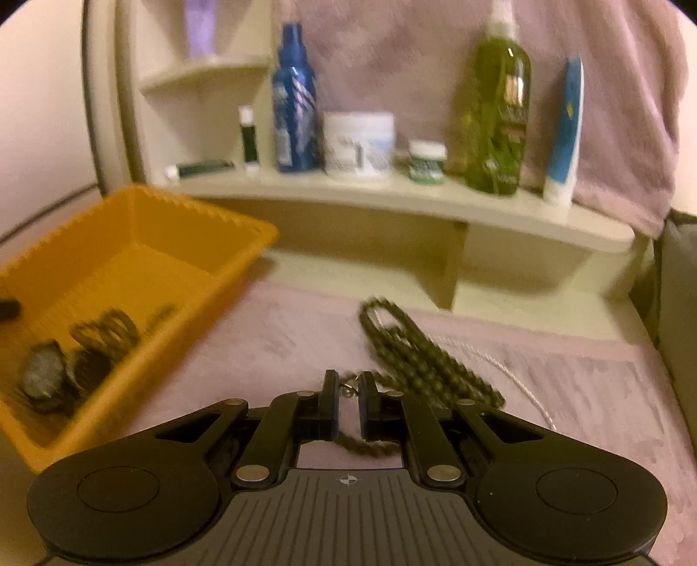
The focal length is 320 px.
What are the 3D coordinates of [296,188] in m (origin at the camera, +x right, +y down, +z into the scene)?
(-0.043, -0.096, 0.266)

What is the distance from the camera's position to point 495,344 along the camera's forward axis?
237 mm

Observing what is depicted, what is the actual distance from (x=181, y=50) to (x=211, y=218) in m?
0.238

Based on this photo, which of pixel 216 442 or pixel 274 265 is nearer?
pixel 216 442

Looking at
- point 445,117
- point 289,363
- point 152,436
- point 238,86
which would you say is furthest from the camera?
point 238,86

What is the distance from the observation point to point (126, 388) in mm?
147

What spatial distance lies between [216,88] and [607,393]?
51.0 centimetres

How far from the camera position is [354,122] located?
0.238 meters

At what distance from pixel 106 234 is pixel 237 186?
0.538 feet

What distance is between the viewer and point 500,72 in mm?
185

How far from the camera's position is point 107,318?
23.6 centimetres

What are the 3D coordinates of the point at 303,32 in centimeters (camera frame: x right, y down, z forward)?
(-4.2, -26.5, 24.1)

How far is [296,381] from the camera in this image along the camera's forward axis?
21.5 centimetres

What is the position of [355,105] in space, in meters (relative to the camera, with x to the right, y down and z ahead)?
(0.009, -0.186, 0.271)

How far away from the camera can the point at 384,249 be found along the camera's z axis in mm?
367

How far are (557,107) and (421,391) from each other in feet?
0.879

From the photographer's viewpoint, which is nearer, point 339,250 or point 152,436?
point 152,436

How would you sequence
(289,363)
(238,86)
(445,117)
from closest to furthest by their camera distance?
(289,363) < (445,117) < (238,86)

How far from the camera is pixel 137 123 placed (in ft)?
0.899

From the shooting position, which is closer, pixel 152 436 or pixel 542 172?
pixel 152 436

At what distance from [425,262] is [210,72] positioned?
12.40 inches

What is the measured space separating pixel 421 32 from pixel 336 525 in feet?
1.080

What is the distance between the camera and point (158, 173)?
31.9 cm
